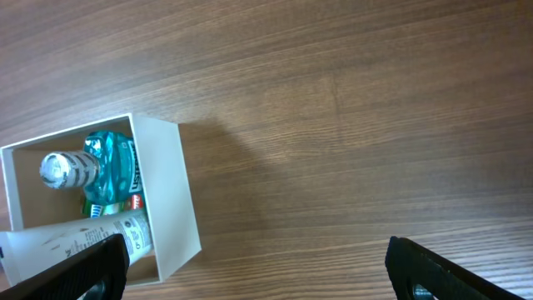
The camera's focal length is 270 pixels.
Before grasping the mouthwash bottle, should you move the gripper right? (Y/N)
N

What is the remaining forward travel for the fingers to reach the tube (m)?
0.08 m

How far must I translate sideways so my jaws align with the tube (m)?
Left by 0.17 m

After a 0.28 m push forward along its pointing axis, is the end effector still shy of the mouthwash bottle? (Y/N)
N

